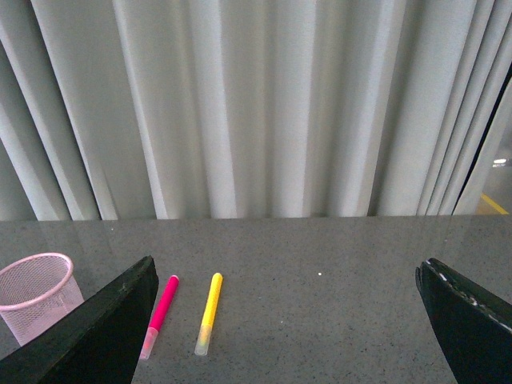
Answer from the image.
* **the pink pen side relative to gripper (left/right):** left
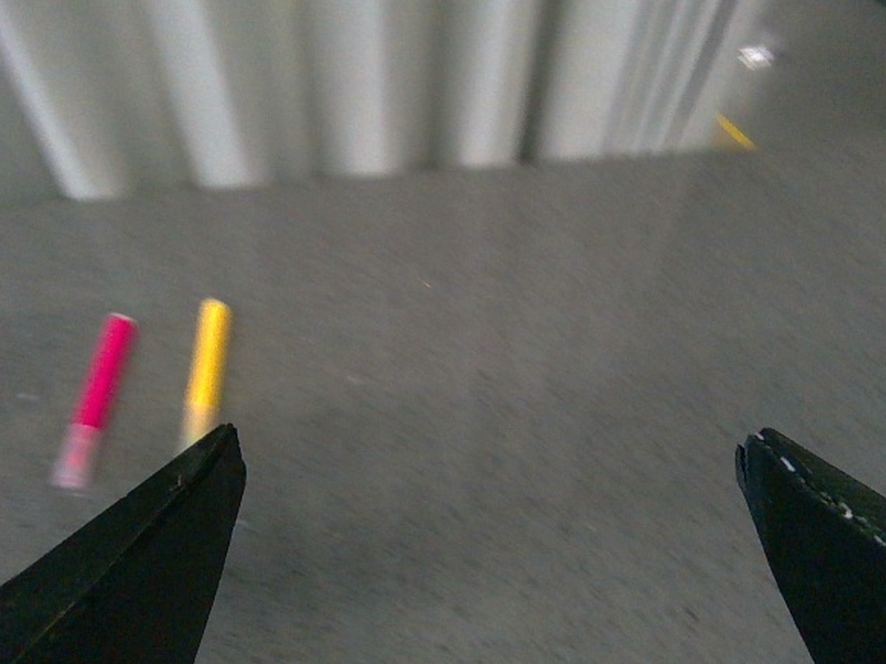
* **the pink pen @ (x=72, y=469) side relative to gripper (left/right):** left
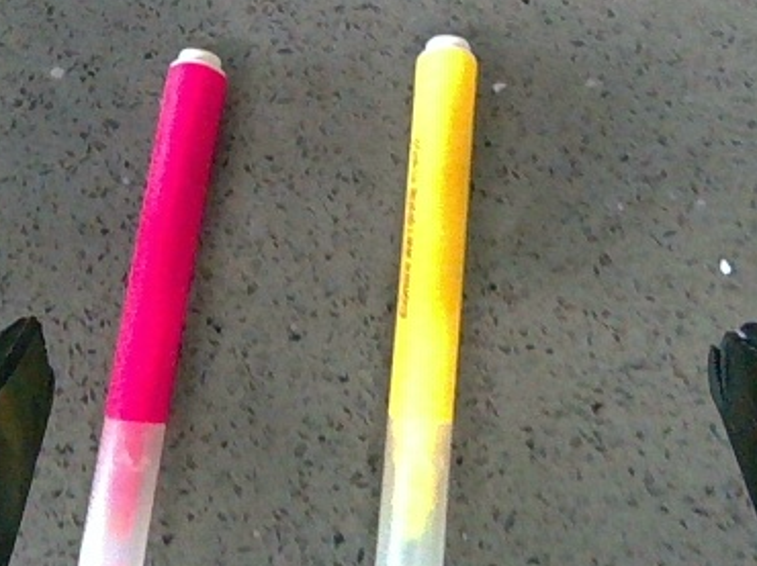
* **the pink pen side relative to gripper (left/right):** left
